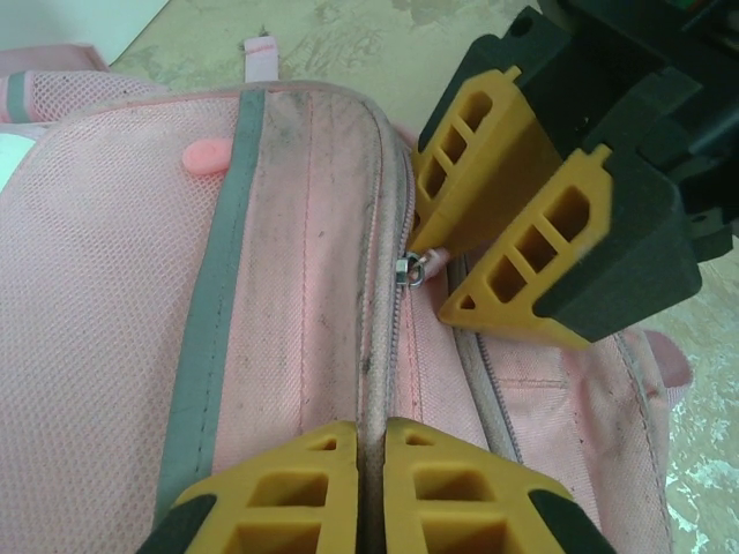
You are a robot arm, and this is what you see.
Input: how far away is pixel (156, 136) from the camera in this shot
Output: 15.5 cm
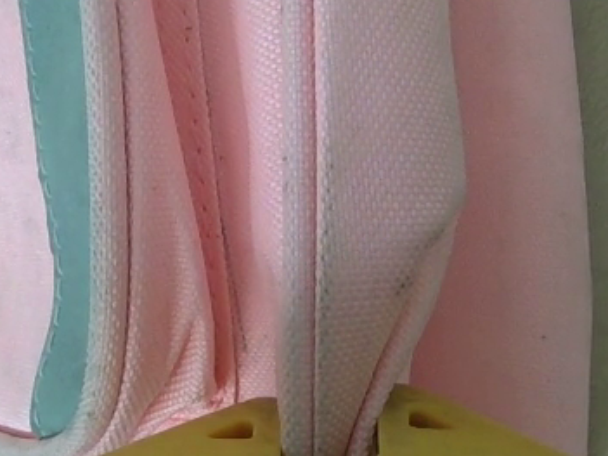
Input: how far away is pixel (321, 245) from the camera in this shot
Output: 8.1 cm
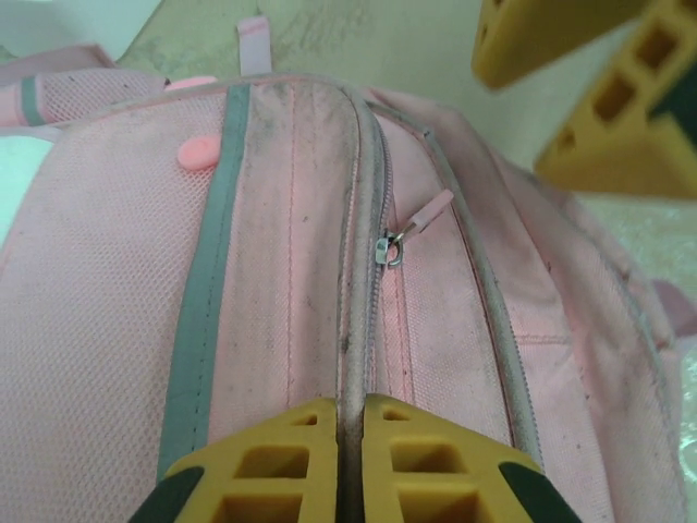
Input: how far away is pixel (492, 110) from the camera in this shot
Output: 28.6 cm
